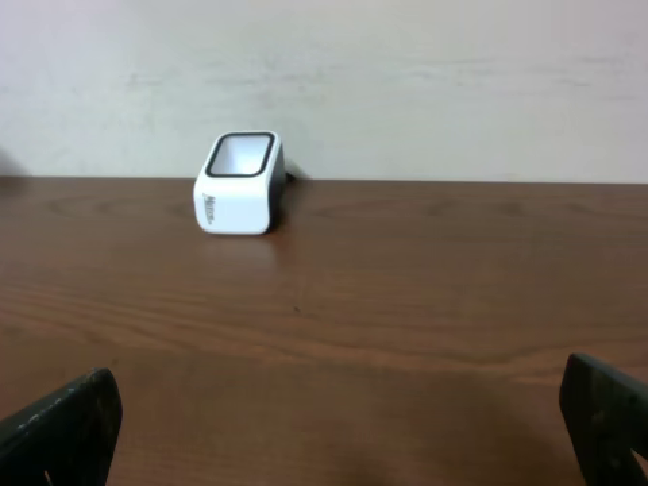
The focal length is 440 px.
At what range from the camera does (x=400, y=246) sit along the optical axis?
0.459 metres

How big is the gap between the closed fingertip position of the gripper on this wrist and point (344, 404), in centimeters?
21.5

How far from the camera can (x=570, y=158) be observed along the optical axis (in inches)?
21.25

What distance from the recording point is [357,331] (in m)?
0.356

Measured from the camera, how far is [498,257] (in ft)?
1.403

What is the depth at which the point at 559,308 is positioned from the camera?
358 mm

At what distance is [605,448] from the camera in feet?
0.266

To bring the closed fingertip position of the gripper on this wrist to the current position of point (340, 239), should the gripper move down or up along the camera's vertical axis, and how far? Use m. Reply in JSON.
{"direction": "up", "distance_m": 0.038}

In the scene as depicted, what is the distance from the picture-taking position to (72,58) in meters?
0.604

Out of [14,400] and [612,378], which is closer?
[612,378]

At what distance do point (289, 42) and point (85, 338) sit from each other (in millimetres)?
398

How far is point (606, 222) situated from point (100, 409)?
52.3 centimetres

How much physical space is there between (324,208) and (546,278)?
10.36 inches

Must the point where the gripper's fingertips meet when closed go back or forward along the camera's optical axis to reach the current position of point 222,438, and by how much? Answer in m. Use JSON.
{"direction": "forward", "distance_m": 0.186}

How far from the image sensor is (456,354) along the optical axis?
325 mm

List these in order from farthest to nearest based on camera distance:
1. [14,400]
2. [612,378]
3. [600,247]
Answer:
[600,247] > [14,400] > [612,378]

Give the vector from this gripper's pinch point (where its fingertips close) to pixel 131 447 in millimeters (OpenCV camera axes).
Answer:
(-124, 97, 186)

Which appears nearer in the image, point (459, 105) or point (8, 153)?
point (459, 105)

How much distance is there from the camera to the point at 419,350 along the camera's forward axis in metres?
0.332

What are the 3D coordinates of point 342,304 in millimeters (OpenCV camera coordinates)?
(16, 54, 386)

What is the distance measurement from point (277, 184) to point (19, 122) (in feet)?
1.513

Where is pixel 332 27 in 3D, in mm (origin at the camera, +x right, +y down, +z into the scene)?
(11, -255, 516)

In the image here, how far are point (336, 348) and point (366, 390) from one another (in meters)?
0.046

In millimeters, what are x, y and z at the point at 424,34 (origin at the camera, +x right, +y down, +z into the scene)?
(116, -240, 499)

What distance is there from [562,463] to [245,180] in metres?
0.371

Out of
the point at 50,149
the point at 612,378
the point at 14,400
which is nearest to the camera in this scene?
the point at 612,378

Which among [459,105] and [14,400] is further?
[459,105]
